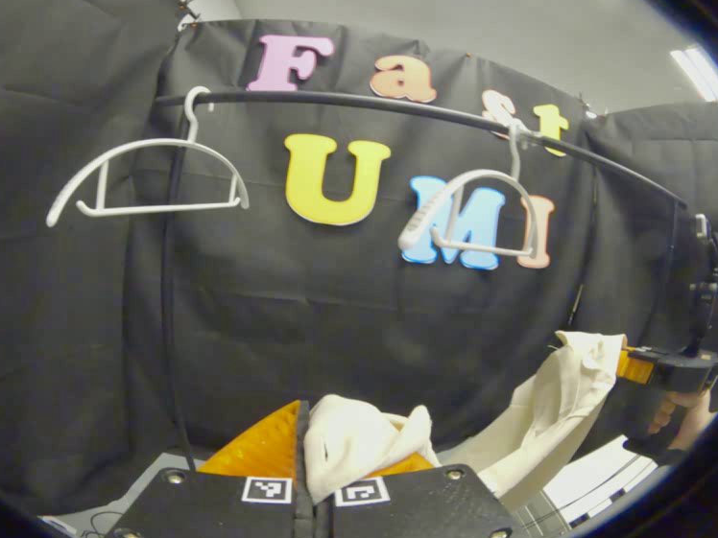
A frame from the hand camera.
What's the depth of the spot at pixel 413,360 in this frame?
approx. 1101 mm

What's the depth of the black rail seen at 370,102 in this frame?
approx. 365 mm

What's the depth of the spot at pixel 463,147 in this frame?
approx. 981 mm

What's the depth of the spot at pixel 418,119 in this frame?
approx. 928 mm

